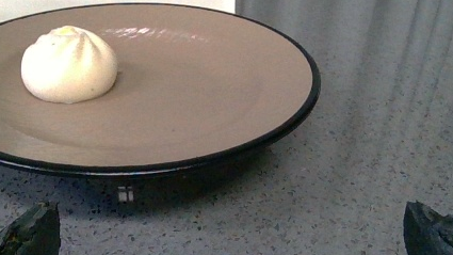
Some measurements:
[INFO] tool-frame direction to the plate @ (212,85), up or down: Down.
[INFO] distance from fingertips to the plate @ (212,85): 0.185 meters.
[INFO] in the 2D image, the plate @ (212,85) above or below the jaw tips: Above.
